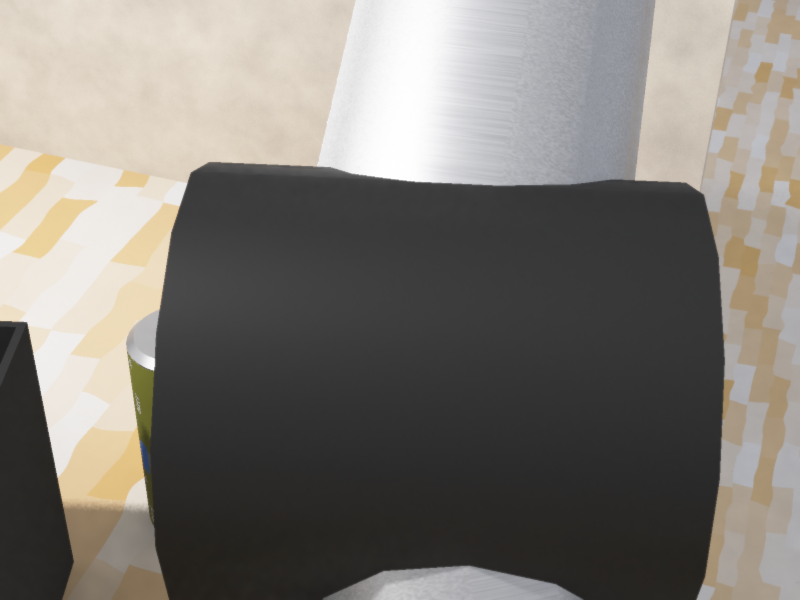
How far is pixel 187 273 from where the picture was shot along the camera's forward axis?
213 mm

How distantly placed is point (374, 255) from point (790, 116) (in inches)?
99.43

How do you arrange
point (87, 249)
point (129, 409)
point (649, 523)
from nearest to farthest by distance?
point (649, 523), point (129, 409), point (87, 249)

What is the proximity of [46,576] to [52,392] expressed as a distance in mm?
186

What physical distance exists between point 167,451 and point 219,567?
2.4 centimetres

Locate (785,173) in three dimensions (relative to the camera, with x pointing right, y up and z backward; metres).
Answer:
(0.697, 0.229, -2.437)

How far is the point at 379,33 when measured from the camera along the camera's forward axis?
0.253 m

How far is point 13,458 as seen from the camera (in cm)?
62.6

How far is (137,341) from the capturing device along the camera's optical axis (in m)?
0.685

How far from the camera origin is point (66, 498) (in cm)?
78.1

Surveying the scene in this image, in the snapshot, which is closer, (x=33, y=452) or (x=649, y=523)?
(x=649, y=523)

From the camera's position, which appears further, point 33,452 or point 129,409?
point 129,409

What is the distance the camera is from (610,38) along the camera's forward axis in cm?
25.4

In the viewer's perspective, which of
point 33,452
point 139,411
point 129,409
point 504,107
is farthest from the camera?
point 129,409

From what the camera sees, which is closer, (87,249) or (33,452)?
(33,452)

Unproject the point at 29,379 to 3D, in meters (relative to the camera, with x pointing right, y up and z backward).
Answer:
(-0.178, -0.038, -0.646)

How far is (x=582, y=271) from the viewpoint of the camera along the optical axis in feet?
0.699

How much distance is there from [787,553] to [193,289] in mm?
1633

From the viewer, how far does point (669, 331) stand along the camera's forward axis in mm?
208

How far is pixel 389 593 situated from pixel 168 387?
1.92 inches

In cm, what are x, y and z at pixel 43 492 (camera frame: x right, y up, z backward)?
(-17.9, -9.7, -67.8)

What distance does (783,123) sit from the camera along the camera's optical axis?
8.455ft

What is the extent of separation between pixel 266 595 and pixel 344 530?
0.076ft
